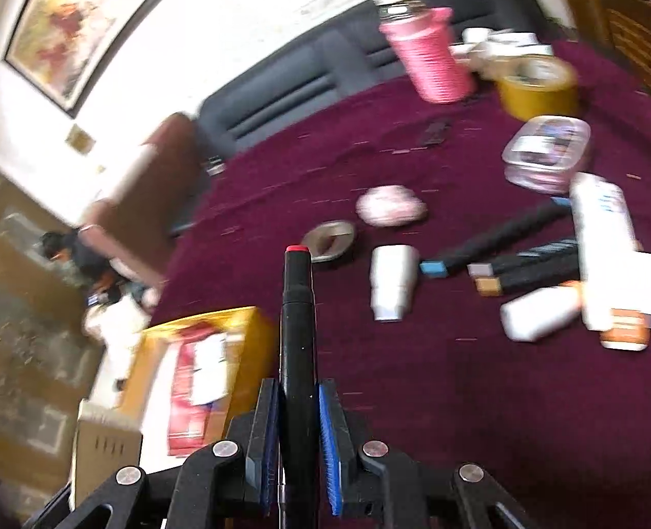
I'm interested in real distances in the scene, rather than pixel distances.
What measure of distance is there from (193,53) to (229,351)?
5.902 ft

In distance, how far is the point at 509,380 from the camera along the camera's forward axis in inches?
6.96

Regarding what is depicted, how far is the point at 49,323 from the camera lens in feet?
7.01

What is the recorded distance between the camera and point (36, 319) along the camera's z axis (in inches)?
79.76

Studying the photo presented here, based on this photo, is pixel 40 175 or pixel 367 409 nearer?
pixel 367 409

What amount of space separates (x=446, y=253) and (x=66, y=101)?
261.1cm

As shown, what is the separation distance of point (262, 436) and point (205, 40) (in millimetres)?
1888

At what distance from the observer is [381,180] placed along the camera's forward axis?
1.232 ft

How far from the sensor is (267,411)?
0.294 feet

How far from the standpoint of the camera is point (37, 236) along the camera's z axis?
218.5 centimetres

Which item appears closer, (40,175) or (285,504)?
(285,504)

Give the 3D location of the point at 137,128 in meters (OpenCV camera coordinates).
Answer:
(-1.265, -1.004, 1.780)

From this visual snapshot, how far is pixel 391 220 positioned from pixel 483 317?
13.3 cm

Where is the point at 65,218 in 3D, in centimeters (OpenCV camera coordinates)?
(-274.8, -61.6, 251.9)

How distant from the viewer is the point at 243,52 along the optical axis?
54.54 inches

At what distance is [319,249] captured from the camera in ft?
1.12

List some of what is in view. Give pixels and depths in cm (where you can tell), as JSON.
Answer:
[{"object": "clear lidded tub", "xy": [548, 154]}, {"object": "pink cup", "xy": [433, 62], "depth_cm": 35.5}, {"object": "black marker", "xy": [298, 362], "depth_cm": 11.4}]

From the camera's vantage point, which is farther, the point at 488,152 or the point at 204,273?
the point at 204,273
